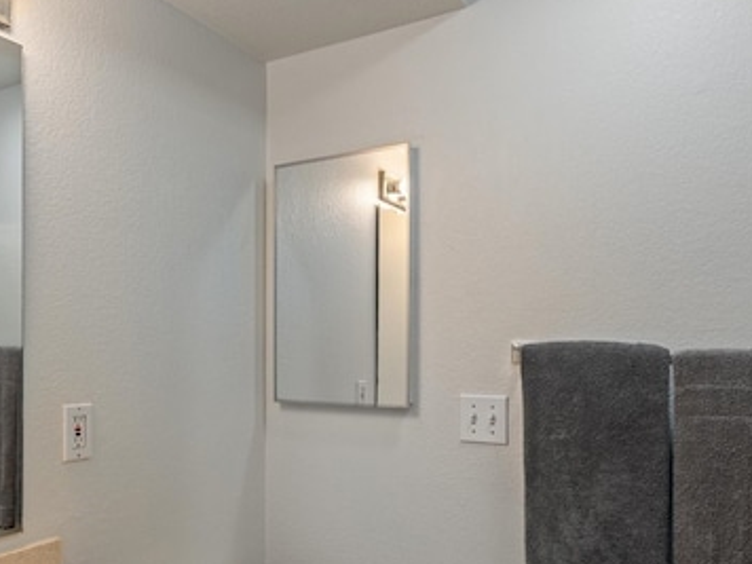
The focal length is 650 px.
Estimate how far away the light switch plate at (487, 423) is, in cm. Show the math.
Edge pixels: (484, 394), (484, 444)
True size ≈ 12.0 cm
Size in the image = 444 − 394 = 50 px
Depth = focal length × true size ÷ size in the image = 650 × 12.0 ÷ 50 = 156.0 cm
